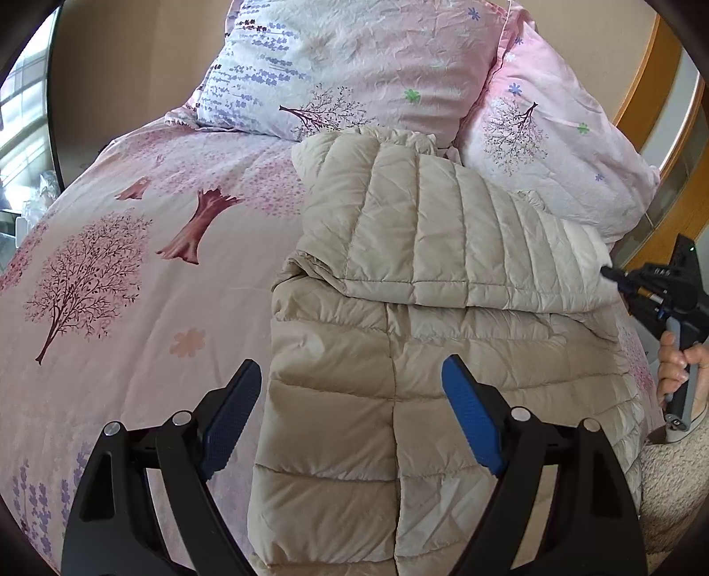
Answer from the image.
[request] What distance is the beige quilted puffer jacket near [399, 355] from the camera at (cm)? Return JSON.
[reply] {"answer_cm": 15.8}
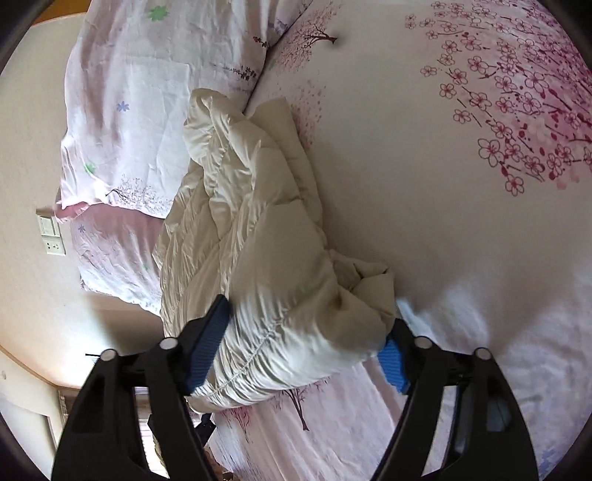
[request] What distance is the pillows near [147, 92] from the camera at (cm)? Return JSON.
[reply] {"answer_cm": 19.3}
